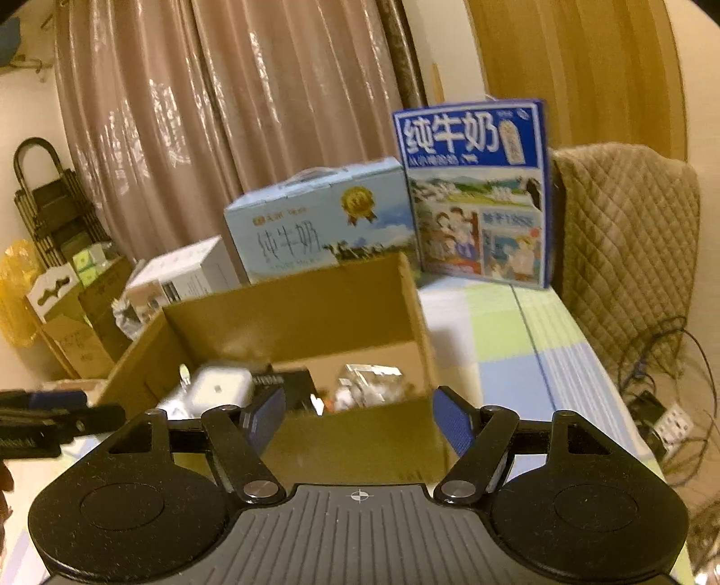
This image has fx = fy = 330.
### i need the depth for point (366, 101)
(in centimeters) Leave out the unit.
114.7

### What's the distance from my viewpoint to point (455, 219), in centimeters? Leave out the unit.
48.7

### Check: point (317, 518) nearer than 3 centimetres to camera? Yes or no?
no

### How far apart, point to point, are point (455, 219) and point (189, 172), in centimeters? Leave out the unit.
136.4

